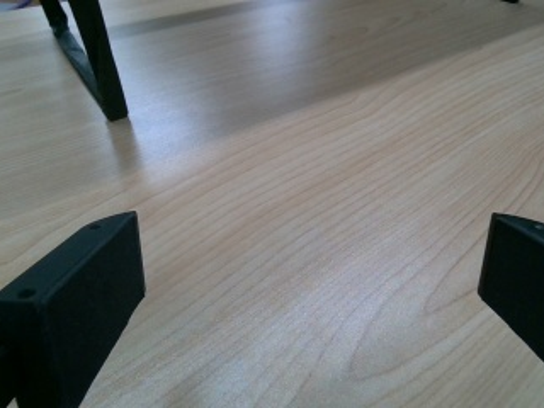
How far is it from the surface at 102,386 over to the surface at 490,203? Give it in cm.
My estimate is 22.1 centimeters.

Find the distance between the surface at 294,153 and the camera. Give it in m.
Its depth is about 0.251 meters.

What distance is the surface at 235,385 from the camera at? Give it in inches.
It's about 5.7 inches away.

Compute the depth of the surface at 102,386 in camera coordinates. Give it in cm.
14.3 centimeters from the camera.

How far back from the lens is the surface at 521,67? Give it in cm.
About 34.5 centimeters.

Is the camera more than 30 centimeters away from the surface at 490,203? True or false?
False.

